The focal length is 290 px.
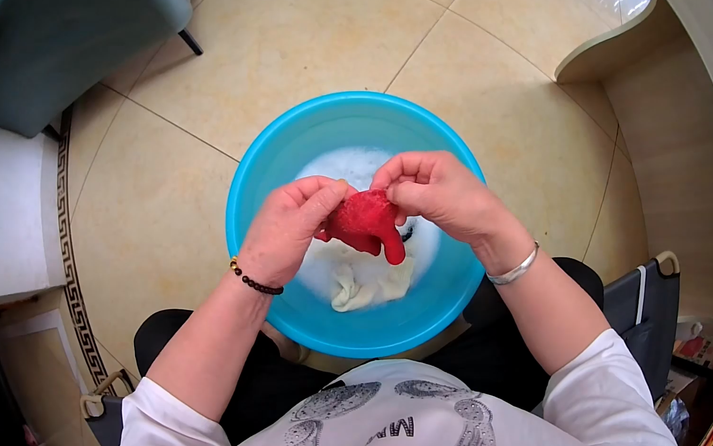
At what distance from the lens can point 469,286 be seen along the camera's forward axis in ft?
1.238

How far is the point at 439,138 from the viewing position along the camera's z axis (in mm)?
391

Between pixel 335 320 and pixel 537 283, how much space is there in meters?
0.302

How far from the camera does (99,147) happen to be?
2.337 feet

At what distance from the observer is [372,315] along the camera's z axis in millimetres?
444

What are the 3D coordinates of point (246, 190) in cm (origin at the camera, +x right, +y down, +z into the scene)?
(-15.0, -4.6, 38.0)

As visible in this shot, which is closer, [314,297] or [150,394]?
[150,394]

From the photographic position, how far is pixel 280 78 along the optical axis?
74.0 cm

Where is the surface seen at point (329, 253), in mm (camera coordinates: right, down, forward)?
(-46, 51, 494)

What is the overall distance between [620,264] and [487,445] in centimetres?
109.1

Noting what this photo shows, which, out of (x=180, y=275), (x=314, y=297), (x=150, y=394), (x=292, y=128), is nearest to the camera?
(x=150, y=394)

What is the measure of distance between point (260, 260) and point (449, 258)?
0.323 metres

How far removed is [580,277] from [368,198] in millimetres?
309

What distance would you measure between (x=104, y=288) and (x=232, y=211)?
738 millimetres

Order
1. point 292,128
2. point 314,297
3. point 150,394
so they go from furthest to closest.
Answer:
point 314,297 > point 292,128 > point 150,394

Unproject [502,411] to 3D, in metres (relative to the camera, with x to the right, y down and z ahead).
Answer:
(0.128, 0.163, 0.193)

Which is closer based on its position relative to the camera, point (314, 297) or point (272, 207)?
point (272, 207)

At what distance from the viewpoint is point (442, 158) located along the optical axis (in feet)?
0.809

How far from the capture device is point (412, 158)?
0.841 ft

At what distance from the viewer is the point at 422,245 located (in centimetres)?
48.8

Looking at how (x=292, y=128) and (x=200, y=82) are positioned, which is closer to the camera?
(x=292, y=128)

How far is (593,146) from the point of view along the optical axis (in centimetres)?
75.1

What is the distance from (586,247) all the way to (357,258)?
31.10 inches
